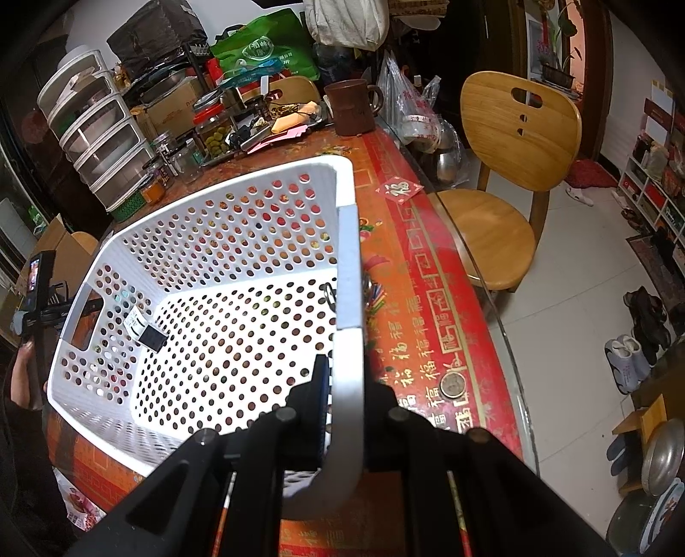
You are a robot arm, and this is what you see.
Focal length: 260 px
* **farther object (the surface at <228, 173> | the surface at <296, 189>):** surface at <228, 173>
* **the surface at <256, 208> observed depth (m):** 0.212
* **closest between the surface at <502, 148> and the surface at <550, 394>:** surface at <502, 148>
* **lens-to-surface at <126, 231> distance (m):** 0.227
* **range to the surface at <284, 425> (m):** 0.072
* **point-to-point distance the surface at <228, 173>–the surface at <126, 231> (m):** 0.355
